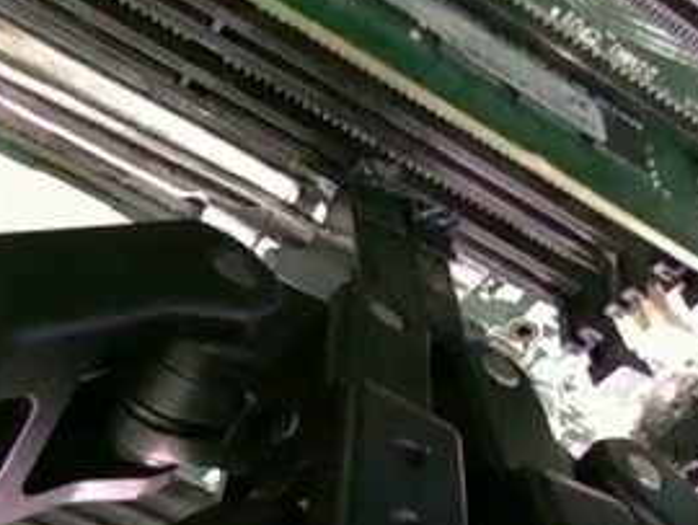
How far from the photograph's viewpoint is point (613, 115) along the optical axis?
0.457 ft

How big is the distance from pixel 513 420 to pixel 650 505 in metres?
0.017

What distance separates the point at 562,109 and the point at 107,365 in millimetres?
63

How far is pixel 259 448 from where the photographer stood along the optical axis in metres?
0.109

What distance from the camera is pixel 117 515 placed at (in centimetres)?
22.4

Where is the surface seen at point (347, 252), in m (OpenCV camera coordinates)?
(0.000, -0.001, 0.137)

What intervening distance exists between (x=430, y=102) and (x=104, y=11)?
0.053m

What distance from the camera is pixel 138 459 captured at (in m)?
0.111

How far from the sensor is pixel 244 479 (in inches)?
4.20

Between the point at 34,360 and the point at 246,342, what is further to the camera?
the point at 246,342

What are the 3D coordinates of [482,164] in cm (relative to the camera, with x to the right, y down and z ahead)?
(1.9, -1.4, 15.3)

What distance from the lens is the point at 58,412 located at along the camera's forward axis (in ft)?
0.322

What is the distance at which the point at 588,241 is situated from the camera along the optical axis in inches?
6.34

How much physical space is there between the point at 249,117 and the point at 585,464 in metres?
0.069

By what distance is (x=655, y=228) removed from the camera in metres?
0.124

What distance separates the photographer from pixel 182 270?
108mm

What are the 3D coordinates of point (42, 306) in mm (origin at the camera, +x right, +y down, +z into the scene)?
(-28, 4, 92)

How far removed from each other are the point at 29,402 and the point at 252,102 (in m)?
0.068

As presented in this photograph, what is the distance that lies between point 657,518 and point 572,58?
64 mm
